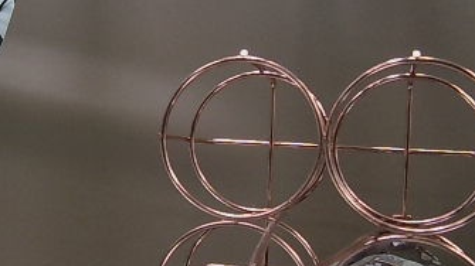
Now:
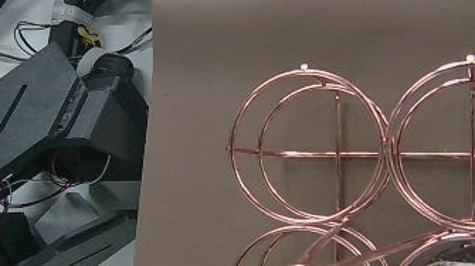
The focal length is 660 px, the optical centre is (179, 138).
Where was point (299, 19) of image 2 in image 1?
[88, 125]
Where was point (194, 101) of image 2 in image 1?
out of view
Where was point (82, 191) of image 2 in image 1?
out of view
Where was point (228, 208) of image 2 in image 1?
out of view
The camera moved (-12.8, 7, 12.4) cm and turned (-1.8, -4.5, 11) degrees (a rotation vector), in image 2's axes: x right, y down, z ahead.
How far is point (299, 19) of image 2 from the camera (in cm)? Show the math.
In image 1: (88, 125)
Lens distortion: small
With the camera's turn undone = (88, 125) rotated by (1.8, 4.5, -11) degrees = (137, 117)
Parallax in x = 137 - 299 = -162 px
Pixels from centre = 137 - 179 = -42 px
Depth = (focal length * move right - pixels from centre * move ahead) / parallax = (660 * (-12.8) - (-42) * 12.4) / (-162) = (-8448 - (-520.8)) / (-162) = -7927.2 / (-162) = 48.9 cm
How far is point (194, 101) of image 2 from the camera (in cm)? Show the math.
In image 1: out of view, so can't triangulate
Depth by eye ~ 51.6 cm
